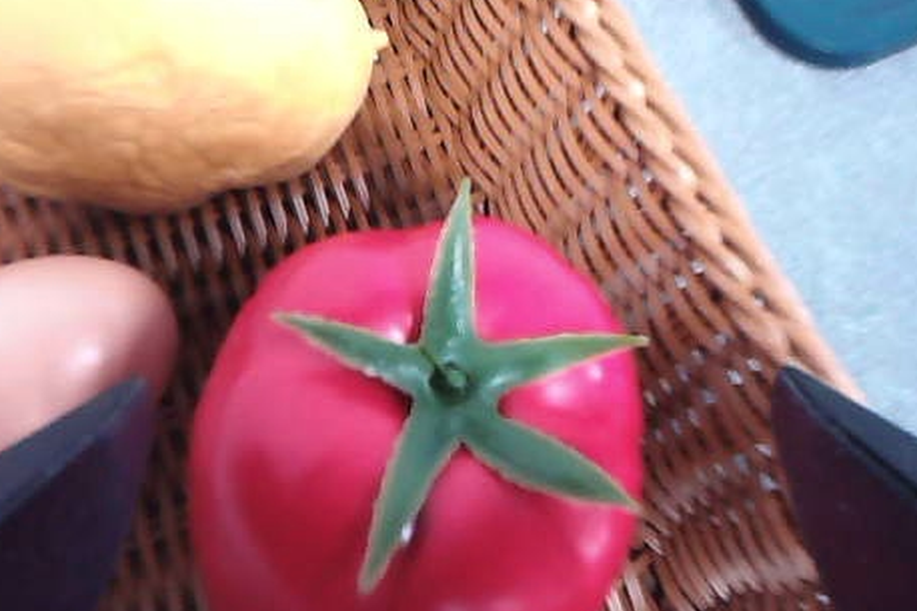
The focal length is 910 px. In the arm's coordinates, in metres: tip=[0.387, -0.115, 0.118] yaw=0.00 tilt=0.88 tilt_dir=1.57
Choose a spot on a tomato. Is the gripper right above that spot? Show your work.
Tomato: at (421, 441)
Spot straight below the gripper: (472, 426)
Gap right in the picture ≈ -0.008 m
Gap up in the picture ≈ -0.003 m
Picture right, in the arm's axes = (cos(yaw), sin(yaw)) = (cos(0.00), sin(0.00)) = (1.000, 0.000)
Picture up, in the arm's axes = (-sin(yaw), cos(yaw)) = (0.000, 1.000)
Move = gap right × picture right + gap up × picture up = -0.008 × (1.000, 0.000) + (-0.003) × (0.000, 1.000) = (-0.008, -0.003) m
Goal = tip + move = (0.387, -0.115) + (-0.008, -0.003) = (0.379, -0.118) m
Length of the move = √((-0.008)² + (-0.003)²) = 0.009 m
Lined up (within 0.02 m)? 0.009 < 0.02, so yes
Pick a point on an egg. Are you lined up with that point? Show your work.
Egg: at (1, 359)
Spot straight below the gripper: (472, 426)
Gap right in the picture ≈ -0.086 m
Gap up in the picture ≈ 0.019 m
Picture right, in the arm's axes = (cos(yaw), sin(yaw)) = (cos(0.00), sin(0.00)) = (1.000, 0.000)
Picture up, in the arm's axes = (-sin(yaw), cos(yaw)) = (0.000, 1.000)
Move = gap right × picture right + gap up × picture up = -0.086 × (1.000, 0.000) + 0.019 × (0.000, 1.000) = (-0.086, 0.019) m
Goal = tip + move = (0.387, -0.115) + (-0.086, 0.019) = (0.301, -0.096) m
Length of the move = √((-0.086)² + 0.019²) = 0.088 m
Lined up (within 0.02 m)? 0.088 ≥ 0.02, so no
